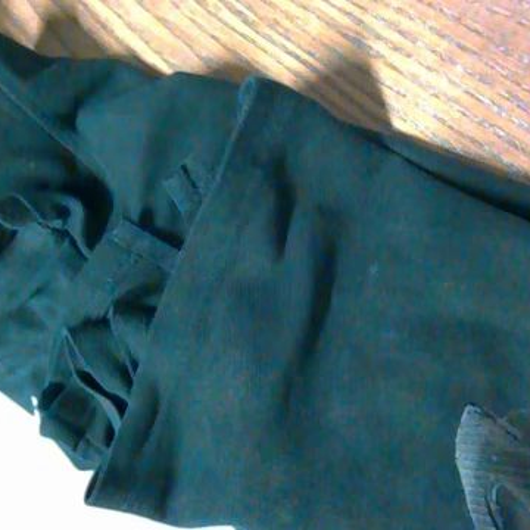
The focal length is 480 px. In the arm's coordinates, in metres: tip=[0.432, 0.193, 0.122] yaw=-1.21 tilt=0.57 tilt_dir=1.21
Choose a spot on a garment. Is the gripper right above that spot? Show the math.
Garment: pixel (249, 280)
Going straight down, the gripper lands at: (347, 326)
Offset right in the picture ≈ -0.036 m
Offset up in the picture ≈ 0.020 m
Picture right, in the arm's axes = (cos(yaw), sin(yaw)) = (cos(-1.21), sin(-1.21)) = (0.353, -0.936)
Picture up, in the arm's axes = (-sin(yaw), cos(yaw)) = (0.936, 0.353)
Move = offset right · picture right + offset up · picture up = -0.036 · (0.353, -0.936) + 0.020 · (0.936, 0.353) = (0.006, 0.041) m
Target = tip + move = (0.432, 0.193) + (0.006, 0.041) = (0.438, 0.234) m
Distance to move = √(0.006² + 0.041²) = 0.041 m
Lined up (within 0.02 m)? 0.041 ≥ 0.02, so no
